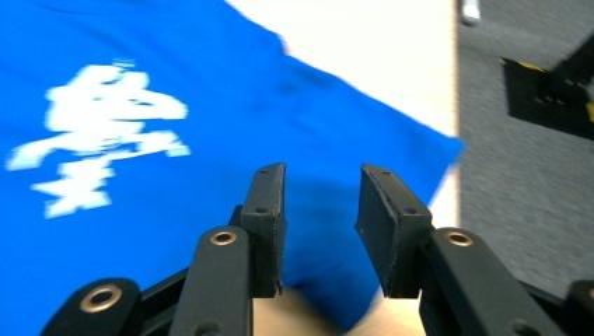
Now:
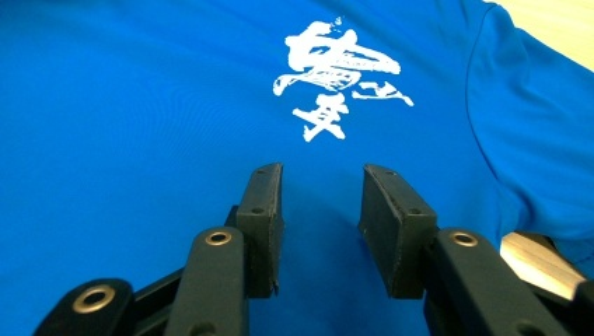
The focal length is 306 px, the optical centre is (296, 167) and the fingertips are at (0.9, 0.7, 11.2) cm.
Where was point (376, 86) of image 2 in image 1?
[152, 137]
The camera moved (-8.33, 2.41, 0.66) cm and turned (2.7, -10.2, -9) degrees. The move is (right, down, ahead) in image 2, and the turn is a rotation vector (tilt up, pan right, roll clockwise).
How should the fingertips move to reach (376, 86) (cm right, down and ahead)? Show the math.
Same point in image 1: (152, 137)
Lens distortion: small
With the camera's turn undone = (152, 137) rotated by (-2.7, 10.2, 9) degrees = (219, 136)
Parallax in x = 219 - 376 = -157 px
Pixels from centre = 219 - 296 = -77 px
Depth = (focal length · move right - pixels from centre · move ahead) / parallax = (306 · (-8.33) - (-77) · 0.66) / (-157) = (-2548.98 - (-50.82)) / (-157) = -2498.16 / (-157) = 15.9 cm
Right of the camera = (x - centre x) · depth / focal length = (376 - 296) · 15.9 / 306 = 4.2 cm
Down from the camera = (y - centre y) · depth / focal length = (86 - 167) · 15.9 / 306 = -4.2 cm
Offset = (right, down, depth) - fingertips = (4.2, -4.2, 15.9) - (0.9, 0.7, 11.2) = (3.3, -4.9, 4.7) cm
Between the fingers? no
